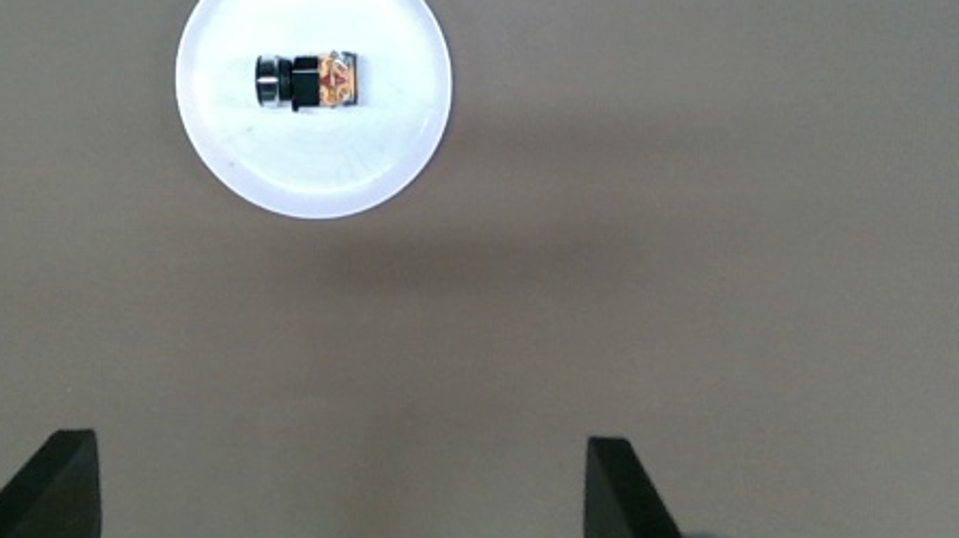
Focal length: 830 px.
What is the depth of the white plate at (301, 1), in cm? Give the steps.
Actual size ≈ 18.6 cm
Edges: (176, 81), (451, 81)
Apparent size = 451 - 176 = 275 px
Distance from the camera = focal length * actual size / apparent size = 830 * 18.6 / 275 = 56.1 cm
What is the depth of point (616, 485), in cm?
12.9
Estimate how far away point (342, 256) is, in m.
0.597
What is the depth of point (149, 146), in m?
0.584
